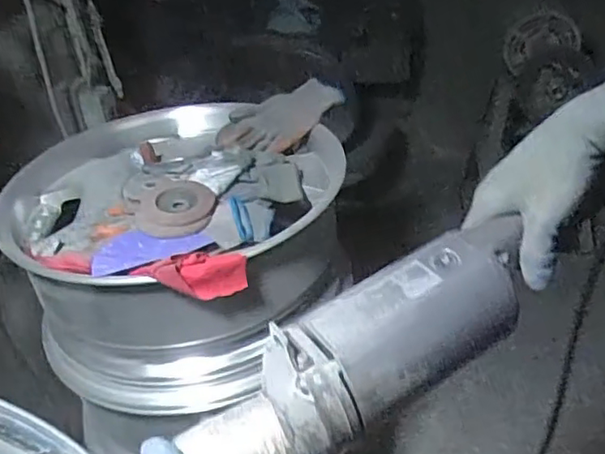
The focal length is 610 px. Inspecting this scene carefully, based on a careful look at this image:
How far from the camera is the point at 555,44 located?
150.4cm

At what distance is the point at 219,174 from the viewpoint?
2.796ft

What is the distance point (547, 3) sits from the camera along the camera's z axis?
1463mm

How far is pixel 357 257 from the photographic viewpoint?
2075mm

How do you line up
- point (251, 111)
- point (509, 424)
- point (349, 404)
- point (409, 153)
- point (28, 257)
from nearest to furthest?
point (349, 404)
point (28, 257)
point (251, 111)
point (509, 424)
point (409, 153)

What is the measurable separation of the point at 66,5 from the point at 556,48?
3.688ft

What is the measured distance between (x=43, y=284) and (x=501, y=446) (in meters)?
1.069

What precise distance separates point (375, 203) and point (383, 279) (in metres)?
1.548

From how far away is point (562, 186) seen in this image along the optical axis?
46.9cm

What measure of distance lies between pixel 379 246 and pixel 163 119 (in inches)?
48.45

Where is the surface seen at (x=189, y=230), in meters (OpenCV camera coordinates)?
(-0.141, 0.005, 0.766)

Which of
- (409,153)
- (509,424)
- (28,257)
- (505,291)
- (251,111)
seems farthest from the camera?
(409,153)

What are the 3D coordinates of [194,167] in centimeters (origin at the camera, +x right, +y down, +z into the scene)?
(-15.3, -8.4, 87.0)

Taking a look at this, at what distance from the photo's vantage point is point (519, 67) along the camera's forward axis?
1596 millimetres

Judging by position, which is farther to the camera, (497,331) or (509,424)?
(509,424)

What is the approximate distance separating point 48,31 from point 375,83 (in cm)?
102.3

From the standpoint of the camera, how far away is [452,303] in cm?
46.1

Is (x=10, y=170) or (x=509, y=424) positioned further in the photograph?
(x=509, y=424)

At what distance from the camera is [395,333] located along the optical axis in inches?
17.51

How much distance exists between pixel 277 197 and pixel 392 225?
1295mm

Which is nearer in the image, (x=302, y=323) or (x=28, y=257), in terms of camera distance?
(x=302, y=323)

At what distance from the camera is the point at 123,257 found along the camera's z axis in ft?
2.366

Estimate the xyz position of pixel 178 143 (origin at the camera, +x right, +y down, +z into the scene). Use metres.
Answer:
(-0.211, -0.142, 1.039)
